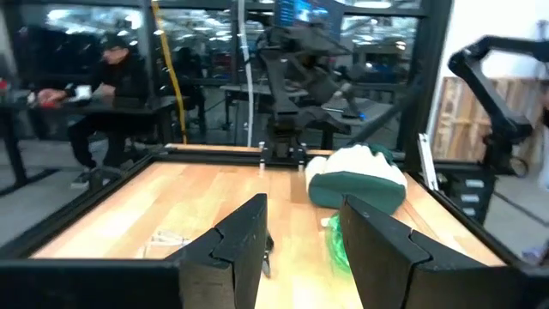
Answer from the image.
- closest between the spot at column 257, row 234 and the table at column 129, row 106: The spot at column 257, row 234
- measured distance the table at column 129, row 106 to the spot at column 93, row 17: 2.03 m
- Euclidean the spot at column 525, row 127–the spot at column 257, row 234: 0.84 m
